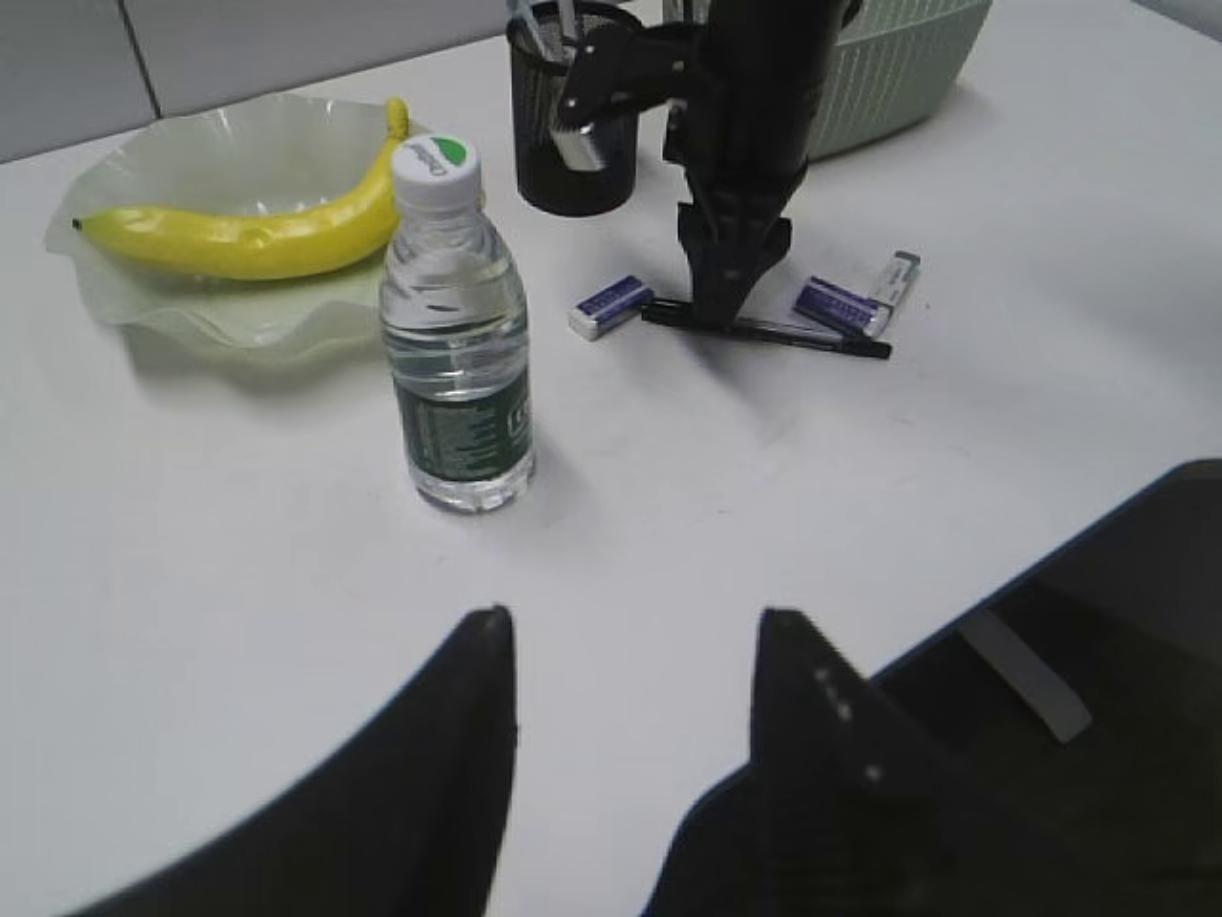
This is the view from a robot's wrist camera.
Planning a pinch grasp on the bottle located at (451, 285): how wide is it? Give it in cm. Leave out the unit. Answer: 5.6
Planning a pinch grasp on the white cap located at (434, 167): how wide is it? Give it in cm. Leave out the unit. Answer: 3.0
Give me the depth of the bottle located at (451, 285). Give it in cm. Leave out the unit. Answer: 34.9
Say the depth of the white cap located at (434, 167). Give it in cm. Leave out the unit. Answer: 32.3
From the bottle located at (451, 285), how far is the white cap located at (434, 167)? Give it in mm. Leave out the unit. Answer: 45
